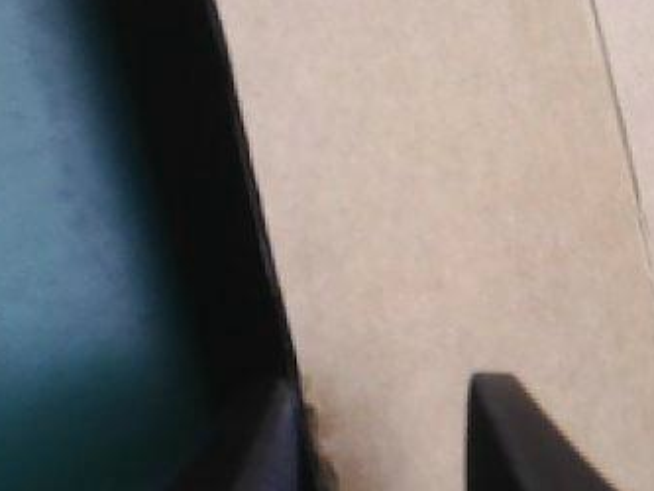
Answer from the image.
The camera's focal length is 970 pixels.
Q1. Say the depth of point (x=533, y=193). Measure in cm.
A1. The depth of point (x=533, y=193) is 16 centimetres.

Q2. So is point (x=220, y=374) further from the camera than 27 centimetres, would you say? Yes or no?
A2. No

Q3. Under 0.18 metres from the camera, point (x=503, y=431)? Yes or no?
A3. Yes

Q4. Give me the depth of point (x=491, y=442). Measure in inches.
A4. The distance from the camera to point (x=491, y=442) is 4 inches.

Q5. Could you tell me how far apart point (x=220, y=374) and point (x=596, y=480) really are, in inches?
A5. The Euclidean distance from point (x=220, y=374) to point (x=596, y=480) measures 3 inches.

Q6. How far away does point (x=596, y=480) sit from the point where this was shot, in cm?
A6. From the lens, point (x=596, y=480) is about 9 centimetres away.

